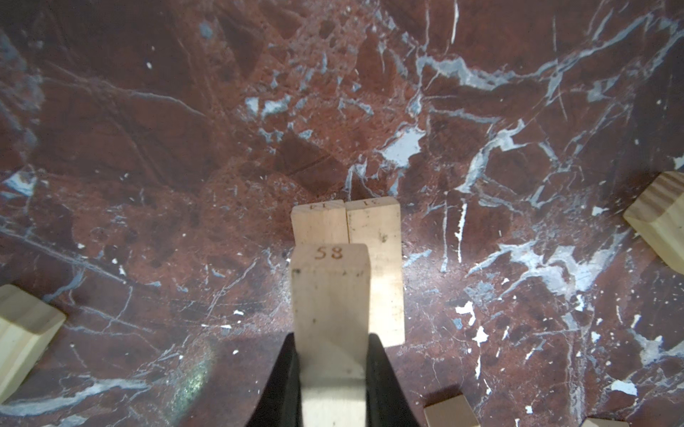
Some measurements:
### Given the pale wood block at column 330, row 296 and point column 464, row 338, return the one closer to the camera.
pale wood block at column 330, row 296

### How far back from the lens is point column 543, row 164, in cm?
12.5

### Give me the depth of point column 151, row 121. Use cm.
10.5

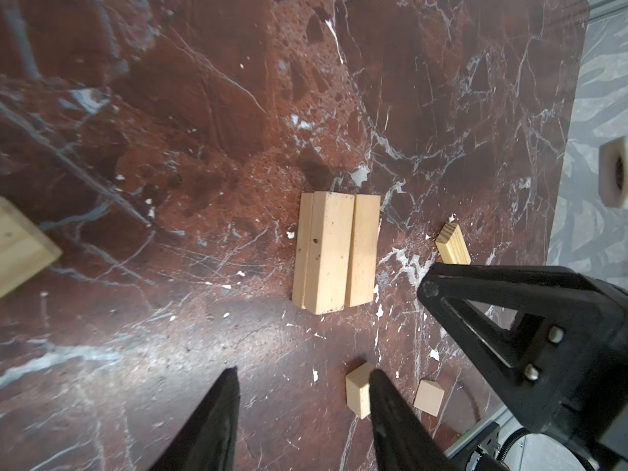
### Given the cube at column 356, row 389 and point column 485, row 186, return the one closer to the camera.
cube at column 356, row 389

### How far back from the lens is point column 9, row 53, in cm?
10.1

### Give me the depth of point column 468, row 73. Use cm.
29.7

